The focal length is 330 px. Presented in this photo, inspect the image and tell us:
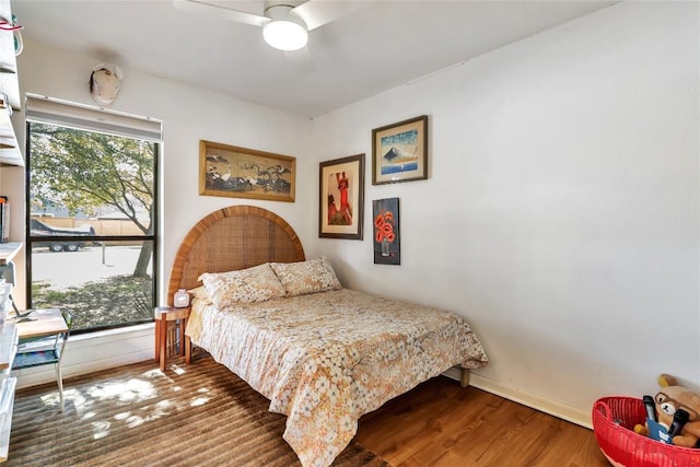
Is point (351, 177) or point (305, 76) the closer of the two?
point (305, 76)

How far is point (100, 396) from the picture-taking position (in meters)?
2.30

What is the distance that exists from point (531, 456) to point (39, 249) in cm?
361

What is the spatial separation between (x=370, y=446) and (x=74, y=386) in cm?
220

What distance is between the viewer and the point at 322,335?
197 centimetres

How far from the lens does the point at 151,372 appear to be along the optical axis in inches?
106

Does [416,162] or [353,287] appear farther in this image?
[353,287]

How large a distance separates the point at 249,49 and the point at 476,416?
3026 millimetres

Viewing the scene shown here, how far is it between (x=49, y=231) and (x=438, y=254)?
122 inches

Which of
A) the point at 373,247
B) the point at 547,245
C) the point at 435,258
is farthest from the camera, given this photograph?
the point at 373,247

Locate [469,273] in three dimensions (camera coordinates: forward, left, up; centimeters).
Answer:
(262, -94, -32)

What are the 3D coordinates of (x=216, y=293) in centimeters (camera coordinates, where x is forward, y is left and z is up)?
(268, 108, -48)

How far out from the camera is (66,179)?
2684 mm

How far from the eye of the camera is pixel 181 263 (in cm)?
304

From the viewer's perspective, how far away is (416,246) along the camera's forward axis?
297cm

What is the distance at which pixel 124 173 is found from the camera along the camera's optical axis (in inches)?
116

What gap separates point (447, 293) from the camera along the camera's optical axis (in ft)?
9.02

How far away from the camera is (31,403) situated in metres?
2.20

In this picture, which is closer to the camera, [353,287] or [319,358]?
[319,358]

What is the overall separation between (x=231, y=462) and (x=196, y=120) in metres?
2.81

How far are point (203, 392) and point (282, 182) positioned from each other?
7.35 ft

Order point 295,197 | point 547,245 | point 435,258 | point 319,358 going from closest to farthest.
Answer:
point 319,358
point 547,245
point 435,258
point 295,197

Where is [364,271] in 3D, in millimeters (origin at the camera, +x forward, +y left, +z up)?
(3443, -153, -396)
